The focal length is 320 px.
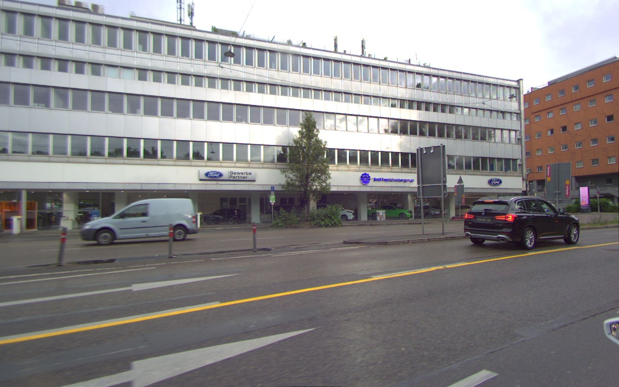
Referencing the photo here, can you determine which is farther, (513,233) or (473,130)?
(473,130)

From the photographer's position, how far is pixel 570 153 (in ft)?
226

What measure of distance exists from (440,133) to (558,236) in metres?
27.6

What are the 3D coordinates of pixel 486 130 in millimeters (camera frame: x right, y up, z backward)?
(21203, 7707, -38680)

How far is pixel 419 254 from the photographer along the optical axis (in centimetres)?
860

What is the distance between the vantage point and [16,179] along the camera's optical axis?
23.4 m

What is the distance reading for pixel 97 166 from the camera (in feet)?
82.2

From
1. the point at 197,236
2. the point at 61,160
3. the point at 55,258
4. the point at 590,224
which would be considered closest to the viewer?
the point at 55,258

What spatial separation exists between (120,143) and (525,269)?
30543 mm

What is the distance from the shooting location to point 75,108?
2489 cm

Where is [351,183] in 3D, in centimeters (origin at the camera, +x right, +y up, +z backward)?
(408, 119, -3234)

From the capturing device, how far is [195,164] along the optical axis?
90.0 ft

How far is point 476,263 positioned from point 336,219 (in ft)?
66.7

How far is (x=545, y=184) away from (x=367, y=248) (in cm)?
1514

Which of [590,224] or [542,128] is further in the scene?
[542,128]

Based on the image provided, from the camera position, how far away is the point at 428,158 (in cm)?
1378

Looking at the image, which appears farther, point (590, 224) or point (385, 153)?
point (385, 153)

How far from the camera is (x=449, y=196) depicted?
134 feet

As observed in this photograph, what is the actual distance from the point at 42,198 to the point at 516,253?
45.2 meters

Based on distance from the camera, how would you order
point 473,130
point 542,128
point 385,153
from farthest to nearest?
point 542,128 > point 473,130 > point 385,153

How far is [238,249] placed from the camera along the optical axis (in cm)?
989

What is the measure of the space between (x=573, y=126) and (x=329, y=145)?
2618 inches

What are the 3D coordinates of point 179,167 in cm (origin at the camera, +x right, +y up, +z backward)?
(-1129, 228, -2700)
